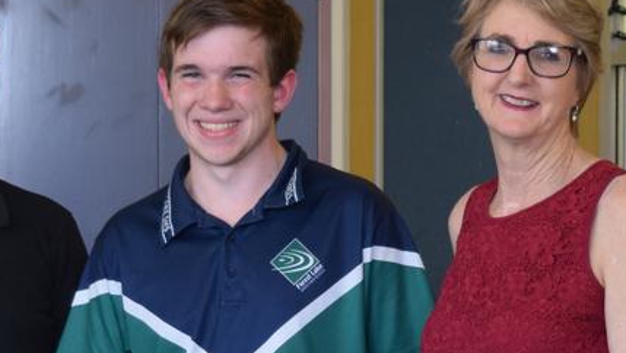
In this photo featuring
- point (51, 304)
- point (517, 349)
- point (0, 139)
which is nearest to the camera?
point (517, 349)

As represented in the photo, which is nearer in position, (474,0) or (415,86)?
(474,0)

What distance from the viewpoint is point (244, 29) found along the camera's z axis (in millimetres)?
2381

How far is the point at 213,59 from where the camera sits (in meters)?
2.37

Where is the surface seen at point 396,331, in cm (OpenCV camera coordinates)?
(14, 26, 240)

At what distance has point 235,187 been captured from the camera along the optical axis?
2.44 metres

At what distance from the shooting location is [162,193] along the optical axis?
2538mm

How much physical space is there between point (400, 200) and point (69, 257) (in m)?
2.20

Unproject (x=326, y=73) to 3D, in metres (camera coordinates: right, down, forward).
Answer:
(0.04, -0.33, 4.54)

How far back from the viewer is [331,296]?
7.75 feet

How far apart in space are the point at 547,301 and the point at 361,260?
0.38 m

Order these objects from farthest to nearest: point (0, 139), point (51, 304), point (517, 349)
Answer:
point (0, 139) > point (51, 304) > point (517, 349)

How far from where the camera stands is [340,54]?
4586 mm

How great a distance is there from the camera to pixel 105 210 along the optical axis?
14.3 feet

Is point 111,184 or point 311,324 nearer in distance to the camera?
point 311,324

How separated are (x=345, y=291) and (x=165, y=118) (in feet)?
6.93

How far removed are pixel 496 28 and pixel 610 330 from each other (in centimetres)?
51

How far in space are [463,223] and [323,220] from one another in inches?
9.3

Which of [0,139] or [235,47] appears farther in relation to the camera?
[0,139]

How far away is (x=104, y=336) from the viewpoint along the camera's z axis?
2453 mm

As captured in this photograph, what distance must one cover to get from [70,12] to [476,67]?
7.62 ft

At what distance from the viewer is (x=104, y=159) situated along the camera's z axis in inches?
172

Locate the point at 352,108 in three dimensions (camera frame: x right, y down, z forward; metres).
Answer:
(0.13, -0.22, 4.64)
